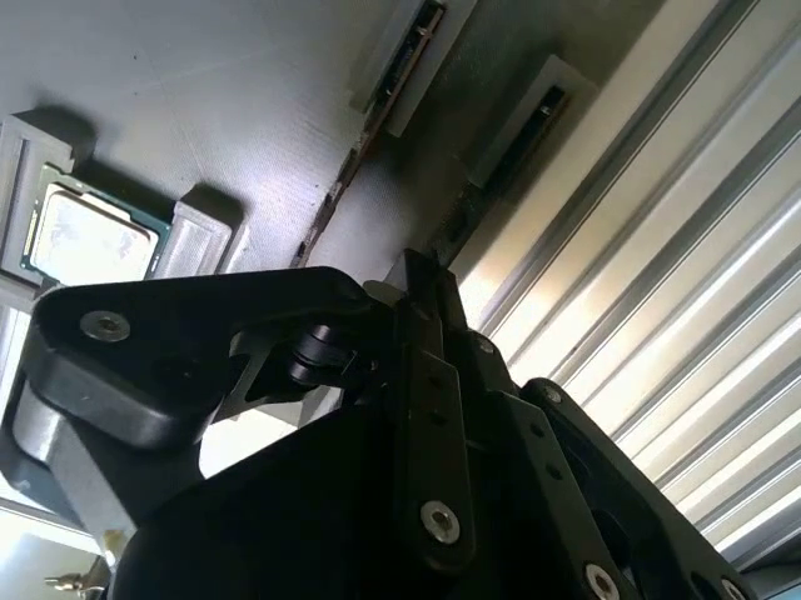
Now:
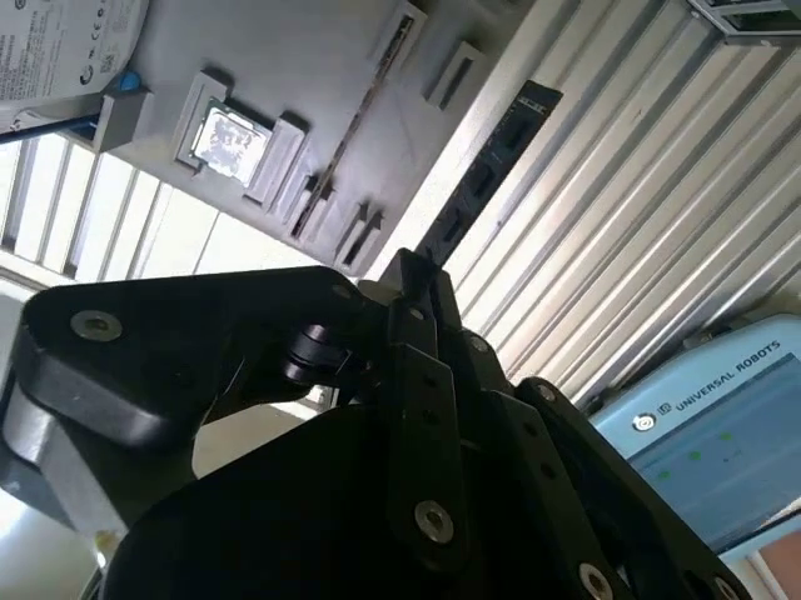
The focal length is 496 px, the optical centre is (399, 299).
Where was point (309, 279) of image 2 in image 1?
on the gripper
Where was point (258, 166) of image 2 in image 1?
hidden
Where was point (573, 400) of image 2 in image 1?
hidden
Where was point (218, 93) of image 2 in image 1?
[57, 156]
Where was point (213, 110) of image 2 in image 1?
[51, 189]
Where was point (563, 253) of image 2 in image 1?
[677, 399]
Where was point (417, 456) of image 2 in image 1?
on the gripper
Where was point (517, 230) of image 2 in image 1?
[605, 368]
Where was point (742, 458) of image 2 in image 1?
out of view
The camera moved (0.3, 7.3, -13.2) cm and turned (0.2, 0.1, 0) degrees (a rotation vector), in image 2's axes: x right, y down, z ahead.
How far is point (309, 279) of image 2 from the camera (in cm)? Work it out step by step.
In image 1: it moves with the camera, so can't triangulate
Depth by eye ≈ 11.0 cm
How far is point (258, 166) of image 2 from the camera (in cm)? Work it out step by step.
In image 1: hidden, so can't triangulate
Depth by eye ≈ 28.9 cm
